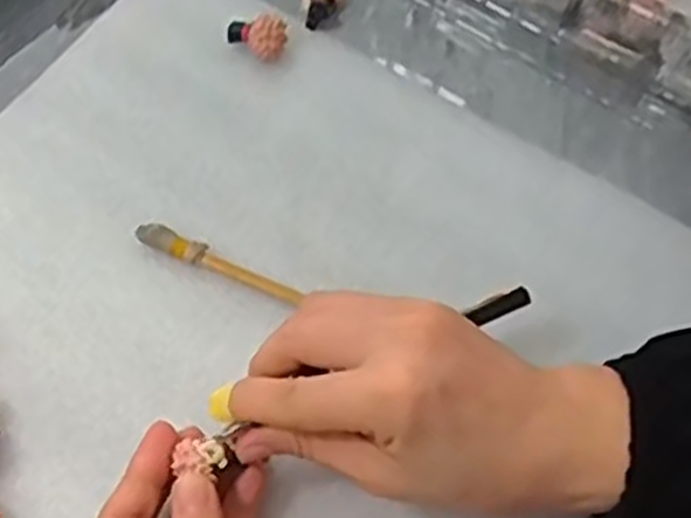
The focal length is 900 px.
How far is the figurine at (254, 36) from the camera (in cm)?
45.5
